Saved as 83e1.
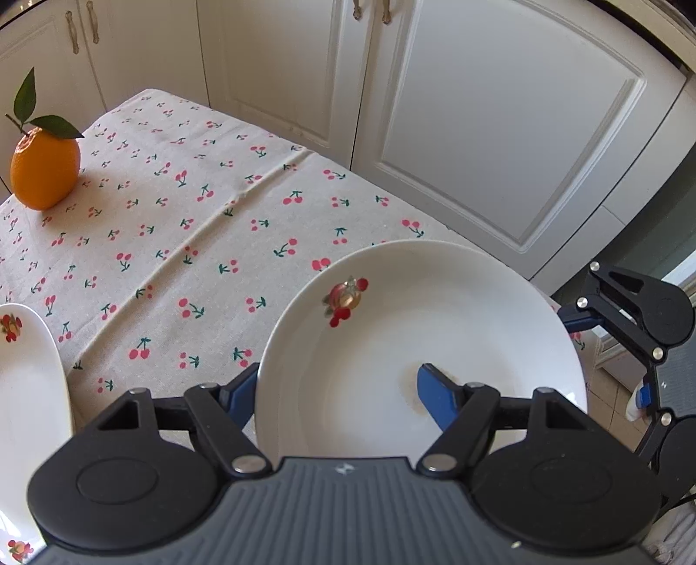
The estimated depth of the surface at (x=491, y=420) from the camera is three inches.
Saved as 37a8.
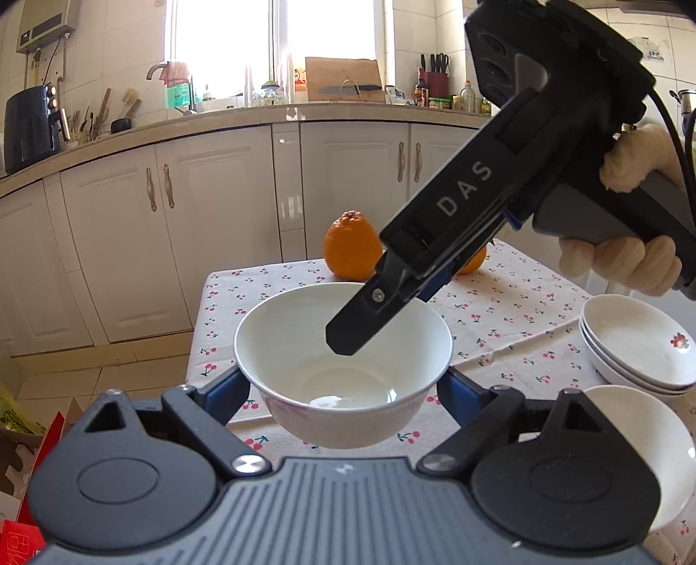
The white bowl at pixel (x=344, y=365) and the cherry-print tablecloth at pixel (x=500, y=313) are eleven inches apart.
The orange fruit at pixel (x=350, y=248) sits sixteen inches from the camera.
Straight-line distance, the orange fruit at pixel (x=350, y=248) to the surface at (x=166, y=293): thirty-four inches.
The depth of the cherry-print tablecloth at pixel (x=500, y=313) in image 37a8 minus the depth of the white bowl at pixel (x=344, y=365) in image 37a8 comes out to seven inches.
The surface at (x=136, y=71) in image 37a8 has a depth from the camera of thirty-eight inches.
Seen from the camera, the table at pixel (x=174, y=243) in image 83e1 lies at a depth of eight inches.
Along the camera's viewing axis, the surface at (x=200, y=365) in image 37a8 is twelve inches out.
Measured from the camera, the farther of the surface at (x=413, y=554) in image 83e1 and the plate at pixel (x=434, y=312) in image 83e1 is the plate at pixel (x=434, y=312) in image 83e1.
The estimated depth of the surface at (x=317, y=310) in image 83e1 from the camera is six inches.
